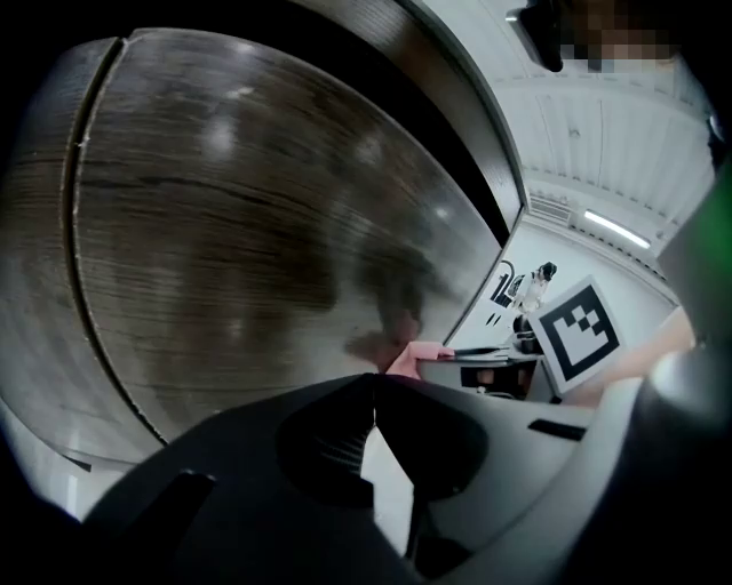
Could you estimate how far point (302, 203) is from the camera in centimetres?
It's roughly 7.1 centimetres from the lens.
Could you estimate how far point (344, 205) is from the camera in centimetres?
It's roughly 8.1 centimetres from the lens.
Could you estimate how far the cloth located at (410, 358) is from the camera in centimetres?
It's roughly 19.2 centimetres from the lens.
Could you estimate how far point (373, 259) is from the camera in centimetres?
It's roughly 10.8 centimetres from the lens.
